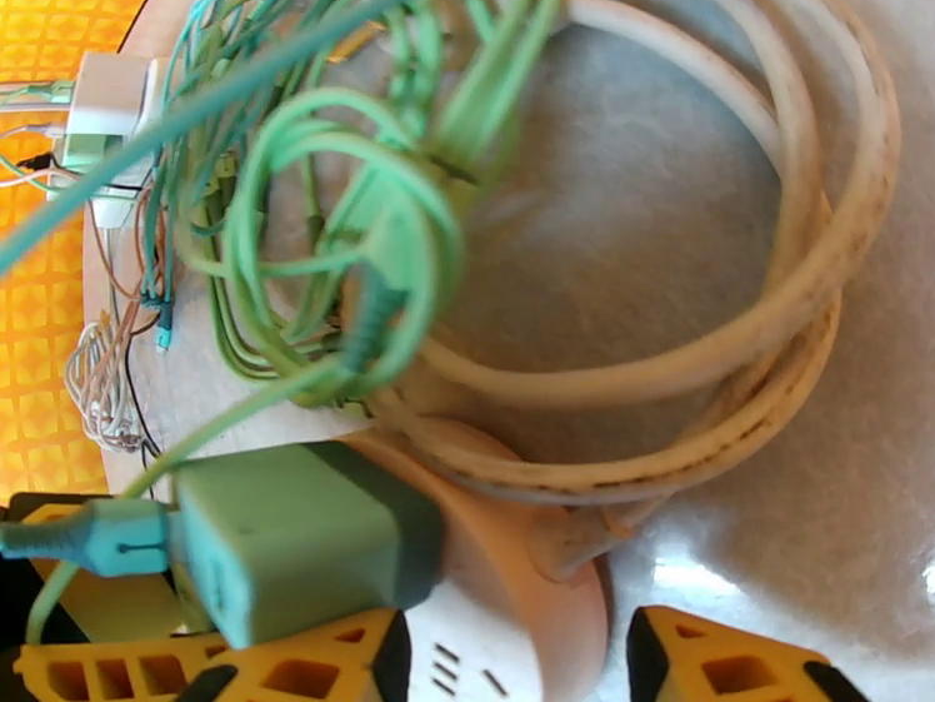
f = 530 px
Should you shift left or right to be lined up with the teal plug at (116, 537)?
left
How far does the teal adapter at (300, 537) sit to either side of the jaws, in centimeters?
left by 3.7 centimeters
